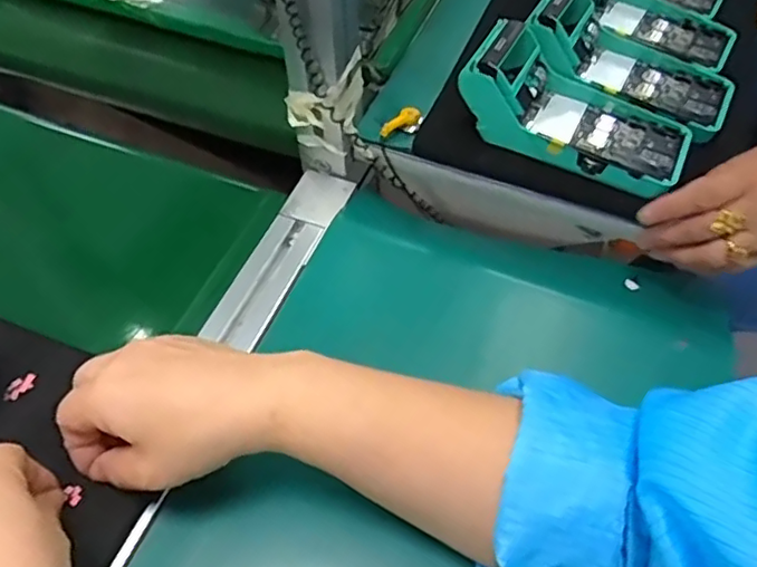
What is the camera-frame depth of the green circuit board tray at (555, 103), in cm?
49.8
